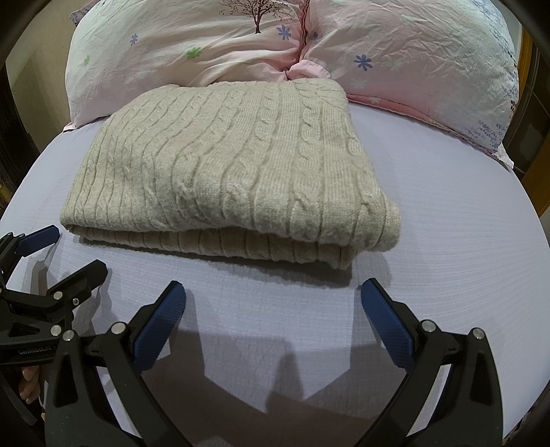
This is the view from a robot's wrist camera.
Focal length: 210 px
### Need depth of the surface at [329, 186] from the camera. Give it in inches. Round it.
Approx. 4 in.

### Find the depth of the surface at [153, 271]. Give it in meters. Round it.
Approx. 0.13 m.

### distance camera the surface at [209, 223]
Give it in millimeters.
Approx. 109 mm.

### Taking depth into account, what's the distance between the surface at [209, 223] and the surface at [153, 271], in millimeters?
Approx. 61 mm.

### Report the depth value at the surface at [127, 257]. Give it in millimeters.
Approx. 130 mm.

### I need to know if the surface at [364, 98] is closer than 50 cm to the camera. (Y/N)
Y.

